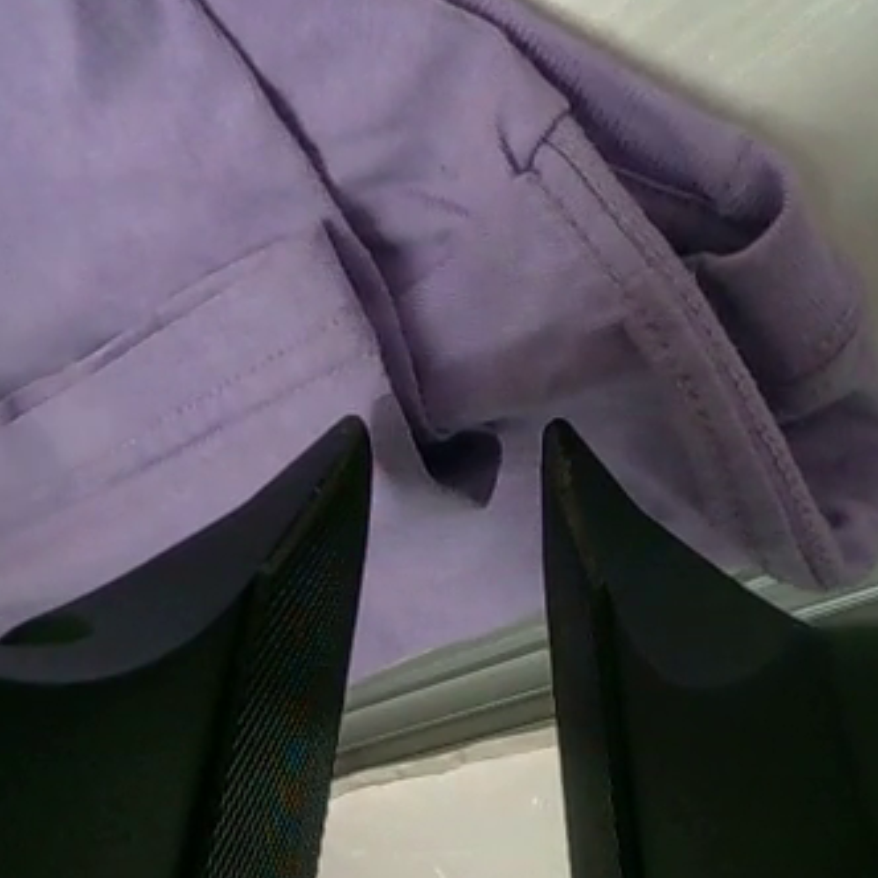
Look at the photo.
Operator: Which way is the lavender cloth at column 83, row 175 from the fingertips, left or right, and how far in millimeters? A rough figure will do.
Robot: left 57 mm
Operator: How far does the hand need to go straight ahead to be even with the lavender cloth in millimeters? A rough figure will do.
Robot: about 35 mm
